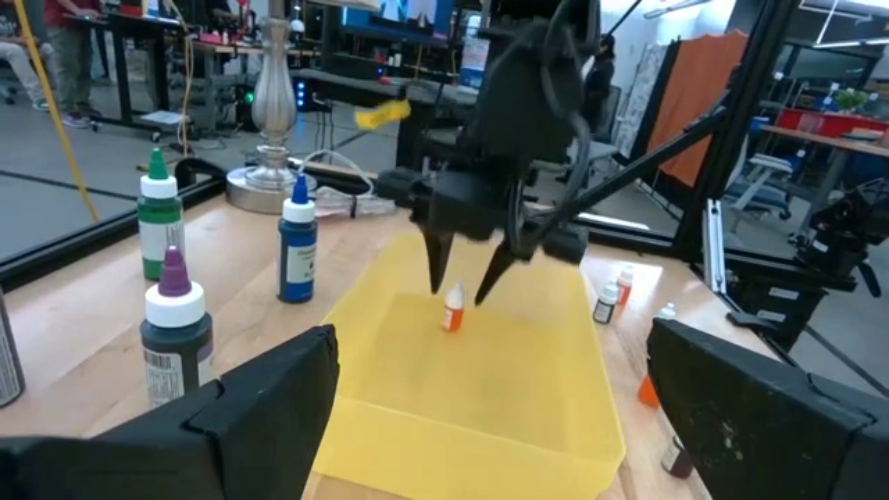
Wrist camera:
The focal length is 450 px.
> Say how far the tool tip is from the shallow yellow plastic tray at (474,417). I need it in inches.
9.4
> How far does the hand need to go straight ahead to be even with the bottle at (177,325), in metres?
0.110
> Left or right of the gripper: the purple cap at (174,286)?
left
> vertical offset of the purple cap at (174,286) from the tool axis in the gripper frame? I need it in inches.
down by 1.5
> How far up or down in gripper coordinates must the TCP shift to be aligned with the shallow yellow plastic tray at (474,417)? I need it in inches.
down by 6.6
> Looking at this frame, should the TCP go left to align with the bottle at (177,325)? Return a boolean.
True
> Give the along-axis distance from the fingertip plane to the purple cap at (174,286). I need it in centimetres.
11.4
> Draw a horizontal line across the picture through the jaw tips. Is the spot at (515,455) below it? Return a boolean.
True
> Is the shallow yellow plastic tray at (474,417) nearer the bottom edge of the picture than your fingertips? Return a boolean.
True
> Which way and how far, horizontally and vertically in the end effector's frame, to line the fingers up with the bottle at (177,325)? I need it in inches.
left by 6.0; down by 2.3
